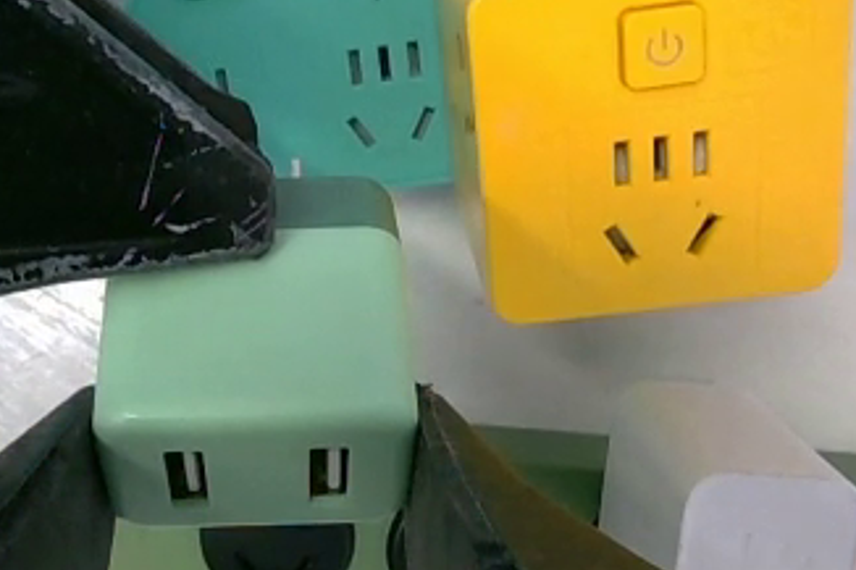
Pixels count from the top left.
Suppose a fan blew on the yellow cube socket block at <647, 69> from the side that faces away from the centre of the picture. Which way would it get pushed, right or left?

left

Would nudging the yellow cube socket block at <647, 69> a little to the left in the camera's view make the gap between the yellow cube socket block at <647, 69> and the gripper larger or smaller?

smaller

